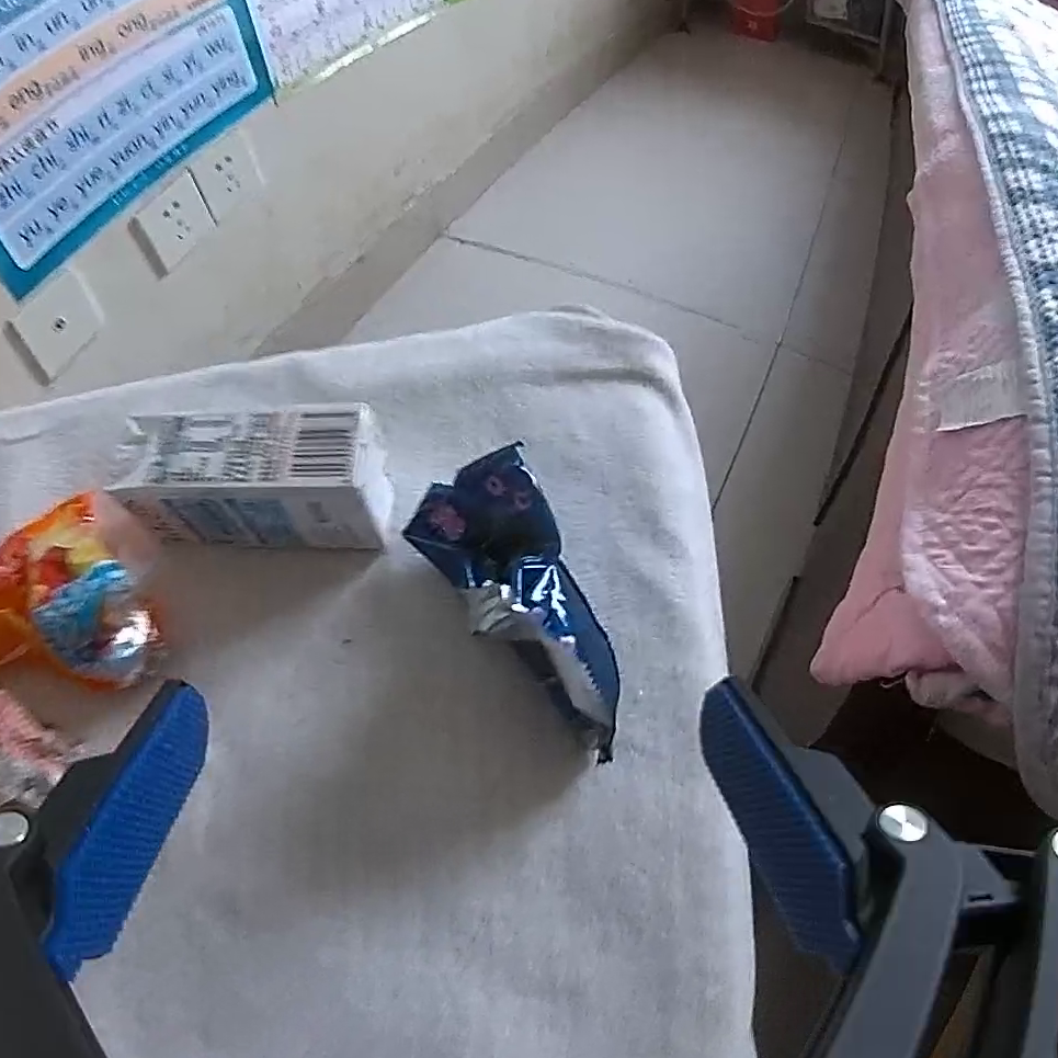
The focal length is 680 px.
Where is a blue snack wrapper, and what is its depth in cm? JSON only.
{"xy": [487, 530], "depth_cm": 25.0}
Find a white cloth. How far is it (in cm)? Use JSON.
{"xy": [419, 959], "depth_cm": 19.1}
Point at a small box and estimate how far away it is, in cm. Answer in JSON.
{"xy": [297, 475], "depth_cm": 23.9}
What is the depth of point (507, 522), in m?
0.25
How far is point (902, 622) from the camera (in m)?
0.25
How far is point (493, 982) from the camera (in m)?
0.18
